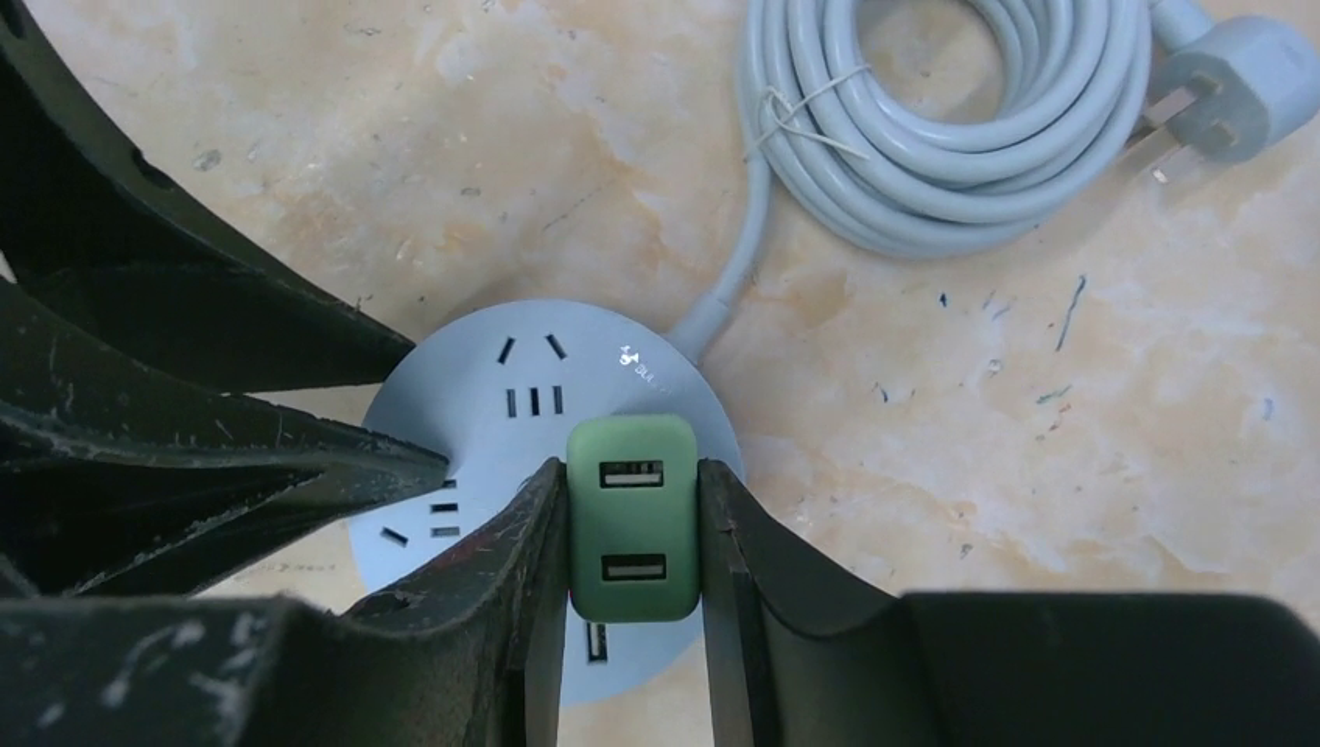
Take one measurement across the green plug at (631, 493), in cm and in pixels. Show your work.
True size ~ 3.9 cm
Endpoints: (630, 415), (635, 621)
Size in pixels = sqrt((635 - 630)**2 + (621 - 415)**2) = 206 px
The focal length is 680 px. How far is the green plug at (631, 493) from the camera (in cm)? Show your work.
Distance from the camera = focal length * true size / size in pixels = 680 * 3.9 / 206 = 12.9 cm
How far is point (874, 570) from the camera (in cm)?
20.5
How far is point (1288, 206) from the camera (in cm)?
20.2
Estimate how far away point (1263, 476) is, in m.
0.202
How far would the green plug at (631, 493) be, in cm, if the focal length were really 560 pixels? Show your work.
Distance from the camera = focal length * true size / size in pixels = 560 * 3.9 / 206 = 10.6 cm
